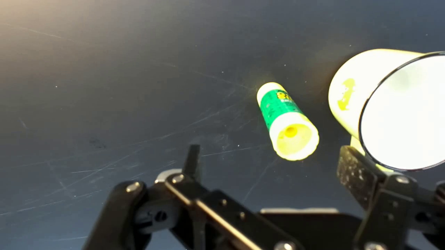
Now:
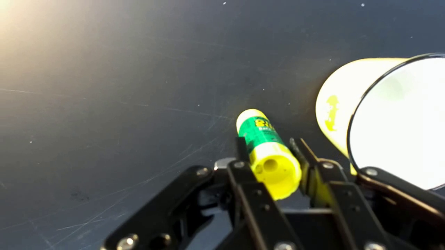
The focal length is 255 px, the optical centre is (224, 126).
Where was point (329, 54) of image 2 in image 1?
[350, 40]
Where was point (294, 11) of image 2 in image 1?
out of view
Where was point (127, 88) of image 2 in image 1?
[157, 46]
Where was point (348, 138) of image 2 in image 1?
[361, 116]
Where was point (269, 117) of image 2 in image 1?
[288, 91]
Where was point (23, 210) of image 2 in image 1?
[41, 151]
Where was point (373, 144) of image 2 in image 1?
[375, 127]
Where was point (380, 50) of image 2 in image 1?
[396, 43]
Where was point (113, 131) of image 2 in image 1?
[138, 86]
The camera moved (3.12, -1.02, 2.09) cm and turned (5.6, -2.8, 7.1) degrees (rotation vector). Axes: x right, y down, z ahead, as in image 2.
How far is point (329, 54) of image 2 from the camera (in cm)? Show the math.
Same point in image 1: (350, 40)
Lens distortion: small
With the camera's turn undone = (350, 40) rotated by (-5.6, 2.8, -7.1) degrees = (352, 50)
Disparity in x = 352 − 329 = 23 px
Pixels from centre = 352 − 224 = 128 px
Depth = (focal length × move right − pixels from centre × move ahead) ÷ disparity = (255 × 3.12 − 128 × 2.09) ÷ 23 = (795.6 − 267.52) ÷ 23 = 528.08 ÷ 23 = 23.0 cm
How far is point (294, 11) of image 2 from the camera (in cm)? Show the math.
Same point in image 1: out of view, so can't triangulate
Depth ≈ 22.5 cm
